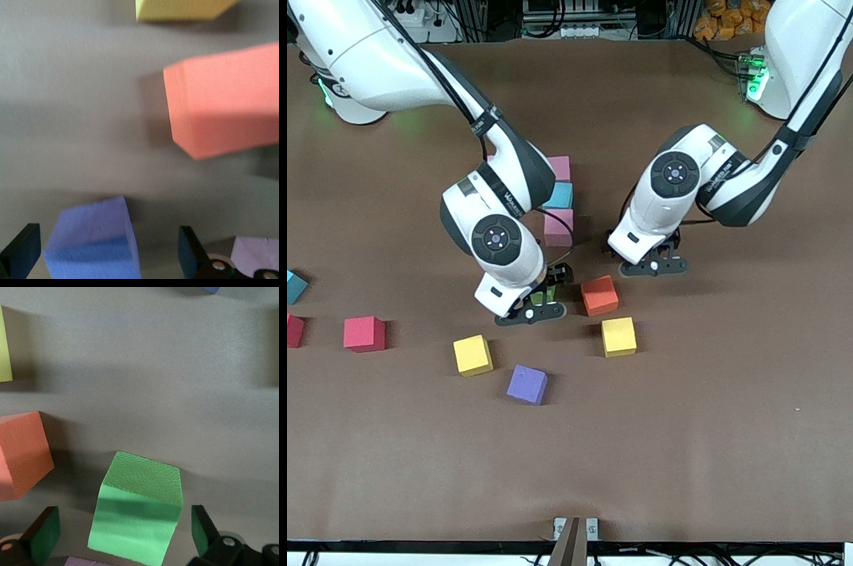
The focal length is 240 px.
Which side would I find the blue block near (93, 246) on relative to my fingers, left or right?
It's left for the blue block near (93, 246).
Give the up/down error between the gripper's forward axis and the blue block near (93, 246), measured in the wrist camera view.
Moving 0.4 centimeters down aligns it.
